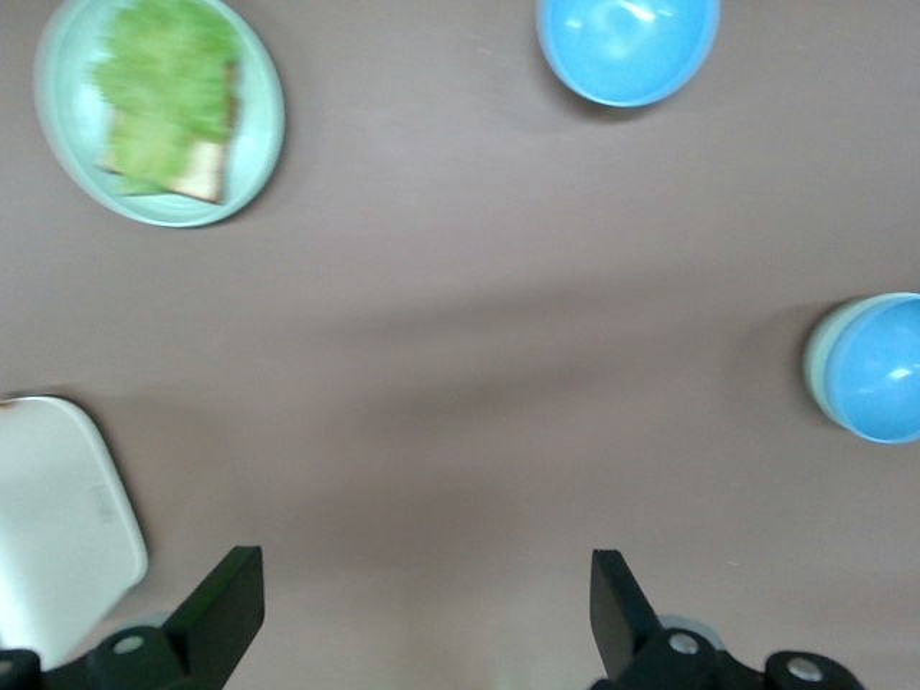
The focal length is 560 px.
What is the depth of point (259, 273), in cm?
53.4
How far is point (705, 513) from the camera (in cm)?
60.3
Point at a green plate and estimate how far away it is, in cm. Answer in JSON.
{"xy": [72, 107], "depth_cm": 48.7}
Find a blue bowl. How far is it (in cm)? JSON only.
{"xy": [618, 51], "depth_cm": 47.7}
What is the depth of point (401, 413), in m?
0.573
